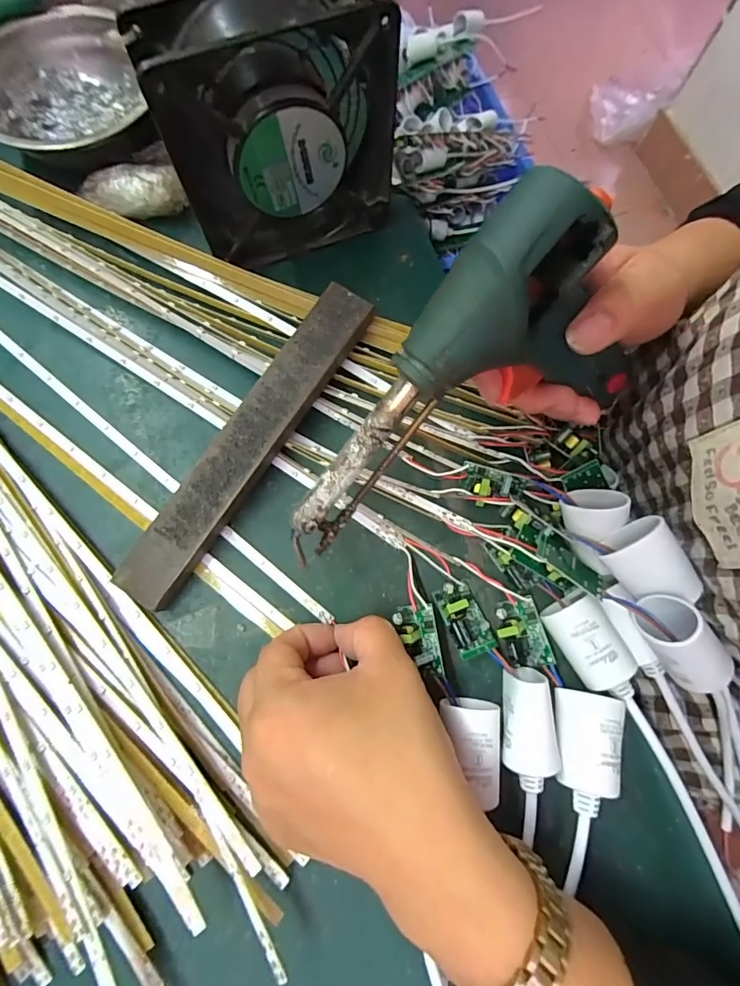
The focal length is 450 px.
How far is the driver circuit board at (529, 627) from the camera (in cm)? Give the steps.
Edge pixels: (517, 598), (542, 667)
Actual span ≈ 3.9 cm
Span in pixels = √((542 - 517)² + (667 - 598)²) = 73 px
Distance from the camera = focal length × actual span / span in pixels = 450 × 3.9 / 73 = 24.0 cm
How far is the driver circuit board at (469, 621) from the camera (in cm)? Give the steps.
Edge pixels: (446, 582), (481, 654)
Actual span ≈ 4.2 cm
Span in pixels = √((481 - 446)² + (654 - 582)²) = 80 px
Distance from the camera = focal length × actual span / span in pixels = 450 × 4.2 / 80 = 23.6 cm
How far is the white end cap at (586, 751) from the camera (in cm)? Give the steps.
Edge pixels: (589, 692), (582, 796)
Actual span ≈ 5.1 cm
Span in pixels = √((589 - 582)² + (796 - 692)²) = 104 px
Distance from the camera = focal length × actual span / span in pixels = 450 × 5.1 / 104 = 22.1 cm
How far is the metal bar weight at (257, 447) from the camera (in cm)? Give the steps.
Edge pixels: (359, 297), (135, 598)
Actual span ≈ 20.7 cm
Span in pixels = √((359 - 135)² + (598 - 297)²) = 375 px
Distance from the camera = focal length × actual span / span in pixels = 450 × 20.7 / 375 = 24.8 cm
